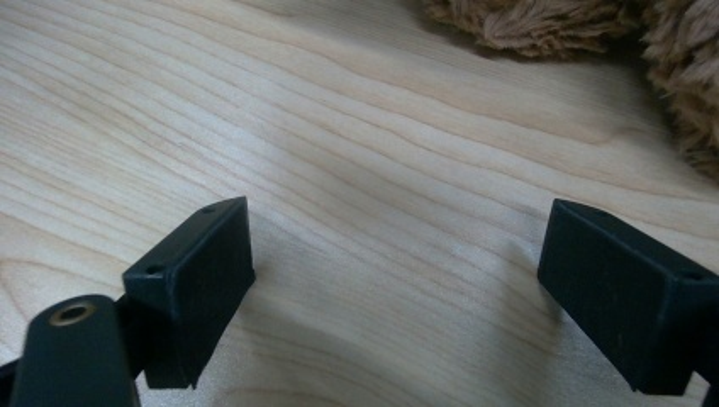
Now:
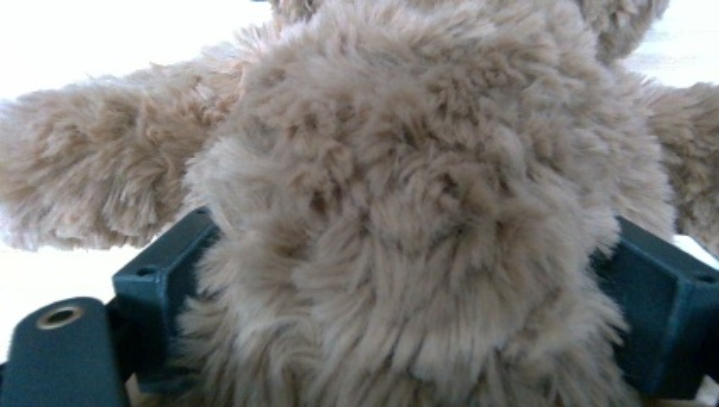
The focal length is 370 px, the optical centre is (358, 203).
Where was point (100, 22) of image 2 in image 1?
out of view
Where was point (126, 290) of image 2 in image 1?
on the gripper
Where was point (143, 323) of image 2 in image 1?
on the gripper
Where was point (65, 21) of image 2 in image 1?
out of view
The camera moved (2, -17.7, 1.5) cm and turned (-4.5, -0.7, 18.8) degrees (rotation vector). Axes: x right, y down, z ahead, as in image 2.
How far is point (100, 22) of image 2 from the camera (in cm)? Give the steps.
In image 1: out of view, so can't triangulate
Depth ≈ 23.8 cm
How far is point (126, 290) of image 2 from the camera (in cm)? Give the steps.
In image 1: it moves with the camera, so can't triangulate
Depth ≈ 6.1 cm
